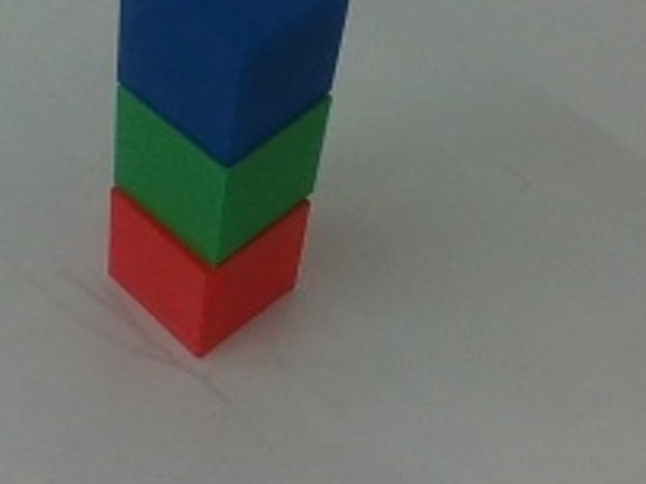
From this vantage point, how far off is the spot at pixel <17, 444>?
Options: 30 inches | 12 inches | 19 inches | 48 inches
19 inches
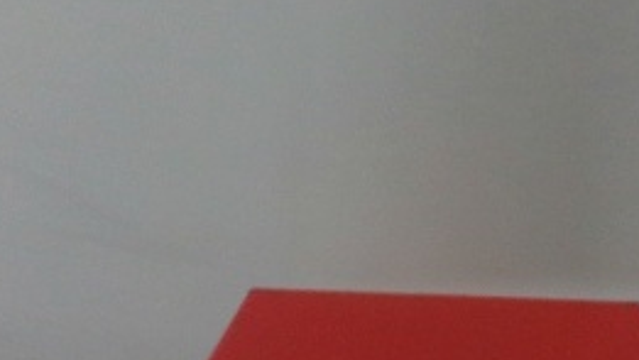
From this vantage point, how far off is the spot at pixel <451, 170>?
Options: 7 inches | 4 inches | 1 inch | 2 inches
7 inches
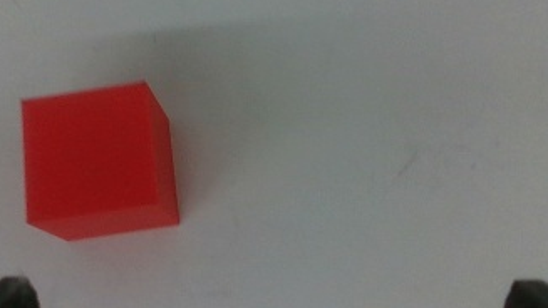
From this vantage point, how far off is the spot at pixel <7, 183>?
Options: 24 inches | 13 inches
13 inches
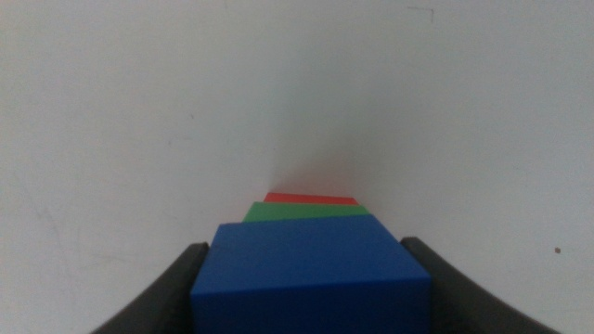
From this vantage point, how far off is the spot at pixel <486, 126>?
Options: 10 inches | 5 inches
10 inches
